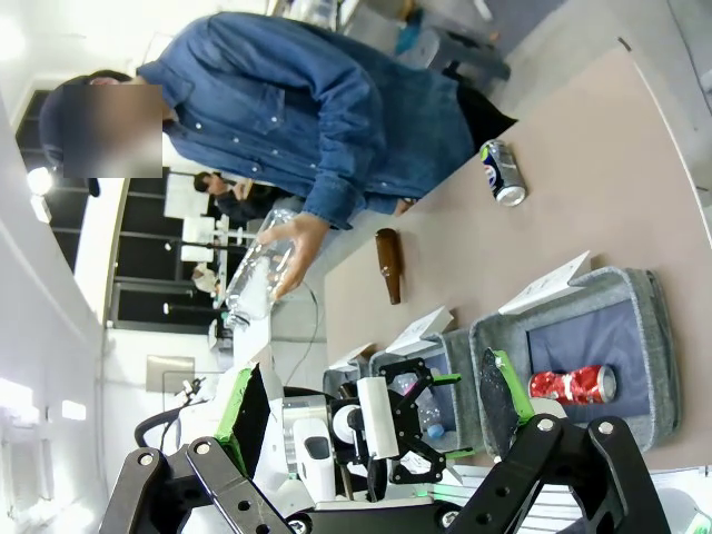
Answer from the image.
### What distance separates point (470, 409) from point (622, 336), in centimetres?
Looks like 28.6 centimetres.

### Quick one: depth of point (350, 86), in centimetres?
Point (350, 86) sits about 70.3 centimetres away.

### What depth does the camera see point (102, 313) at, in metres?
Estimated at 5.088 metres.

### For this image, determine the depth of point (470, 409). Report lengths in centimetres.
Maybe 64.0 centimetres.

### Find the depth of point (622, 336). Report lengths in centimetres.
That's 45.6 centimetres.

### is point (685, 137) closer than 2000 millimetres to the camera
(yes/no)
Yes.

